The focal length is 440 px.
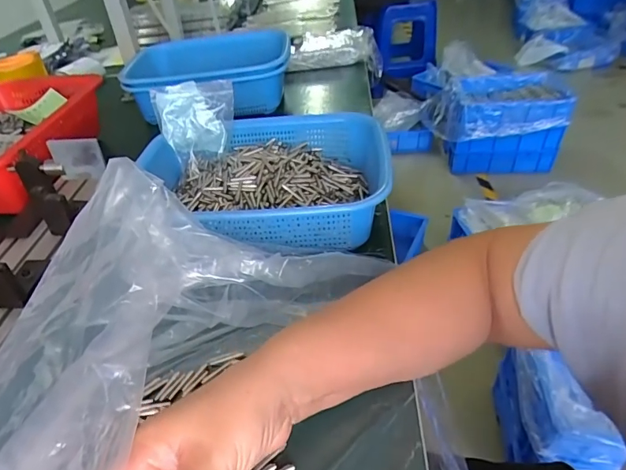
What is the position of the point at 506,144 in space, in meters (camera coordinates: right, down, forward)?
(0.742, -0.348, 1.830)

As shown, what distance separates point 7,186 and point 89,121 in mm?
234

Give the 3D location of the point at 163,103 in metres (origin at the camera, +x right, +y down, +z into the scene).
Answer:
(-0.182, -0.158, 0.522)

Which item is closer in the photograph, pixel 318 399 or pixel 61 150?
pixel 318 399

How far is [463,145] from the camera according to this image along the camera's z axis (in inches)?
71.74

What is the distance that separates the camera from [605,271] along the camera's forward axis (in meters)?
0.28

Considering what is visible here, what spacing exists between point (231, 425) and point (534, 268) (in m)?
0.23

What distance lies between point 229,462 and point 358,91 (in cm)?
72.3

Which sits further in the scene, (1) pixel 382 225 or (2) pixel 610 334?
(1) pixel 382 225

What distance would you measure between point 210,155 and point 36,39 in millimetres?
1309

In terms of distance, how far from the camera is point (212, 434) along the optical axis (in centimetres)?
22.1

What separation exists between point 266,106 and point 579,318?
592 millimetres

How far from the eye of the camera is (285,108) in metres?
0.81

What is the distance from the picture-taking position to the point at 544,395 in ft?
2.60

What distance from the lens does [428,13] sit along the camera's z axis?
2.23 m

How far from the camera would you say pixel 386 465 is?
0.29m

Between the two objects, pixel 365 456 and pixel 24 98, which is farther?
pixel 24 98

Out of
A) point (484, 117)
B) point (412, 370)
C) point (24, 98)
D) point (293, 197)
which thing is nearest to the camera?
point (412, 370)

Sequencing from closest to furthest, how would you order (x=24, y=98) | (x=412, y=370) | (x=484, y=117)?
(x=412, y=370) < (x=24, y=98) < (x=484, y=117)

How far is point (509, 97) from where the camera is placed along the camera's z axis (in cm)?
178.1

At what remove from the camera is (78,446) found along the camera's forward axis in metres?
0.19

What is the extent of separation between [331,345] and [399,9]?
99.19 inches

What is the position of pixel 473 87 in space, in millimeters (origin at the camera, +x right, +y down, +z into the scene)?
(625, -584, 1860)
